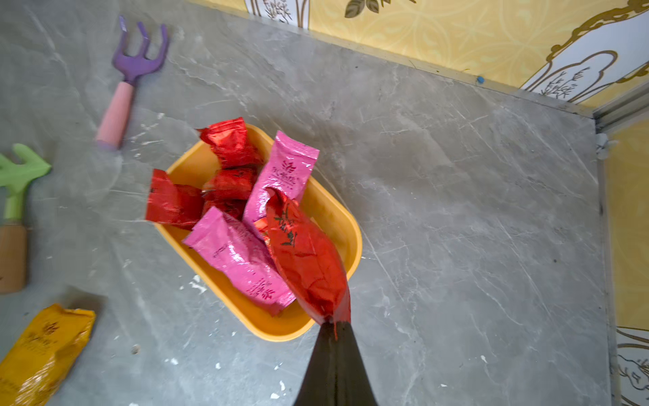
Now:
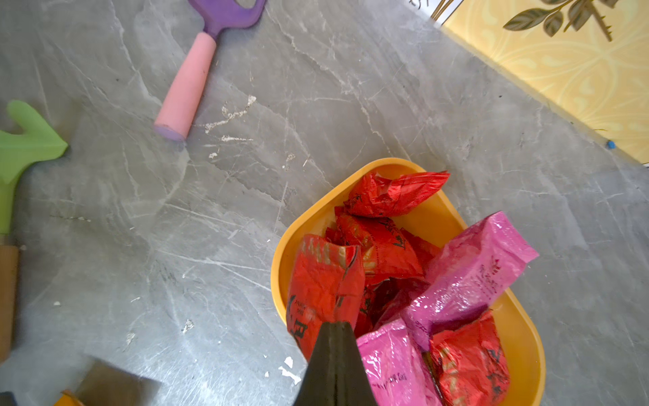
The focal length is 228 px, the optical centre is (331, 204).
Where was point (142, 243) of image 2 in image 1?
[96, 215]
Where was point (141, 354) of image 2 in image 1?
[99, 282]
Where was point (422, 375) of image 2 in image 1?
[243, 246]
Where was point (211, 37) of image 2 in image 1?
[127, 83]
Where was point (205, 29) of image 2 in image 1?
[125, 80]
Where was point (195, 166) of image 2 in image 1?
[127, 164]
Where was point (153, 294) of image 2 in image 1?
[105, 245]
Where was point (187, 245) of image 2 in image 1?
[124, 212]
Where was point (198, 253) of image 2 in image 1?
[131, 216]
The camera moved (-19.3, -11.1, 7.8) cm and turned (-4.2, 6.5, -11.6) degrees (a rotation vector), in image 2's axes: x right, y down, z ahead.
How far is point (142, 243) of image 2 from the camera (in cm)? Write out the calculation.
Same point in image 1: (96, 215)
Lens distortion: small
Without the rotation = (96, 215) rotated by (4.2, -6.5, 11.6) degrees = (38, 141)
Shift in x = 38 - 142 = -104 px
Pixels from centre = 38 - 331 = -293 px
Depth = (focal length * move right - pixels from centre * move ahead) / shift = (228 * (-19.3) - (-293) * 7.8) / (-104) = (-4400.4 - (-2285.4)) / (-104) = -2115 / (-104) = 20.3 cm
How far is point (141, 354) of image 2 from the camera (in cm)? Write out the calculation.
Same point in image 1: (99, 282)
Lens distortion: small, but non-square pixels can throw off triangulation
Estimated depth ≈ 19.3 cm
